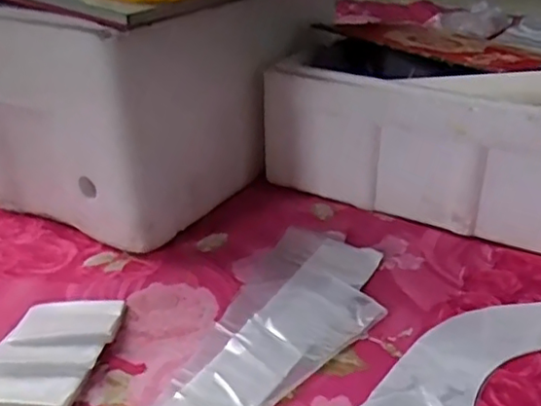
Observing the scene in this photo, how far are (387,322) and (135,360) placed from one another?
0.715 feet

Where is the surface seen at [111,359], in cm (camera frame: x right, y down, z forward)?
(-13.0, 12.9, 52.1)

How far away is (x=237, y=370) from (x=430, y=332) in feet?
0.548

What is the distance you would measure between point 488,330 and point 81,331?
0.347 metres

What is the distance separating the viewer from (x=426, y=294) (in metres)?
0.581

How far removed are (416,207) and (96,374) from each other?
37.1cm

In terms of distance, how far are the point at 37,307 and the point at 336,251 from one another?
0.285 metres

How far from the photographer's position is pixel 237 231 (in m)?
0.681

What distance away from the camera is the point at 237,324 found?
551 mm

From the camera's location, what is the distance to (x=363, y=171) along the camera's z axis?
2.271 feet

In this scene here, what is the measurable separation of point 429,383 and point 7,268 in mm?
421

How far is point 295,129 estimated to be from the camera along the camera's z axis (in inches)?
27.83

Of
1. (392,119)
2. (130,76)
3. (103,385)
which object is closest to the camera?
(103,385)

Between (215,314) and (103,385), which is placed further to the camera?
(215,314)

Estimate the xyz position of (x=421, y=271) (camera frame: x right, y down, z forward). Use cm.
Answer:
(15.2, 6.9, 61.6)

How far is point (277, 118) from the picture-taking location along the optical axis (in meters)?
0.712

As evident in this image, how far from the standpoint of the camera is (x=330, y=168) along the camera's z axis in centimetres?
71.0

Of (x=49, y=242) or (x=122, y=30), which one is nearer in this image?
(x=122, y=30)

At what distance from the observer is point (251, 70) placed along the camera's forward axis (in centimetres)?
68.6

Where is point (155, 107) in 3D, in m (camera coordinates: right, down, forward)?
(-0.107, -0.089, 0.596)

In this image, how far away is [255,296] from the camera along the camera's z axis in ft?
1.913

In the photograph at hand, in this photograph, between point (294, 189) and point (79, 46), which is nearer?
point (79, 46)

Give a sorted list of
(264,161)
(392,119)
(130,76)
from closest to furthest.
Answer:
(130,76) < (392,119) < (264,161)
